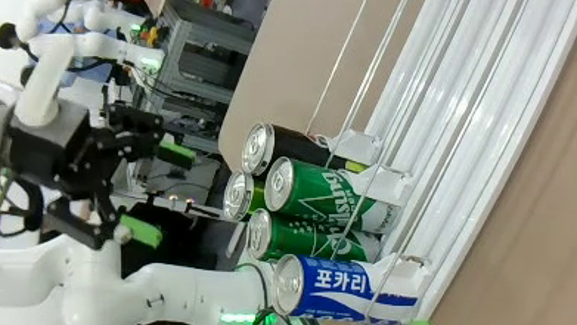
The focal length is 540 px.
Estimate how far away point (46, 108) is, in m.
0.410
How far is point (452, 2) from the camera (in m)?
0.528
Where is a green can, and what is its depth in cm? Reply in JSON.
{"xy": [318, 194], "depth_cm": 49.1}
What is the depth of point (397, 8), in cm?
62.6
